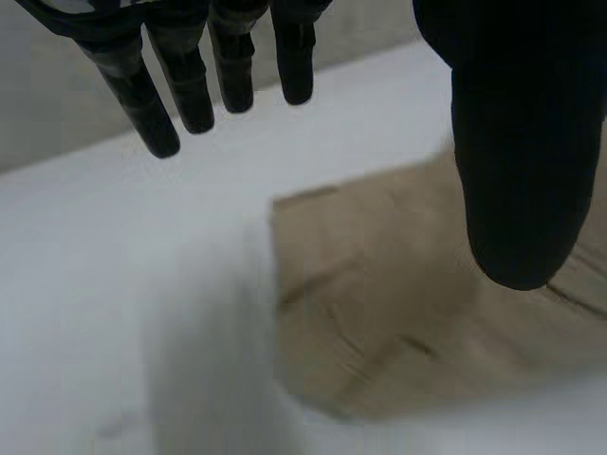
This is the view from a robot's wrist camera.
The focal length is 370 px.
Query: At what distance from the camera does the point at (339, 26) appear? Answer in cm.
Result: Around 73.5 centimetres.
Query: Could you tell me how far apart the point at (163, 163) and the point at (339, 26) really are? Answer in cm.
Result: About 45.3 centimetres apart.
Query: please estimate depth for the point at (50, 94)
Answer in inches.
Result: 23.0 inches, roughly.
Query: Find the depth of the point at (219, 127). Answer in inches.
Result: It's roughly 24.1 inches from the lens.
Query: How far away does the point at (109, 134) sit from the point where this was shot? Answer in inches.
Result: Somewhere near 25.4 inches.
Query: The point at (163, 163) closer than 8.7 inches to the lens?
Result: no
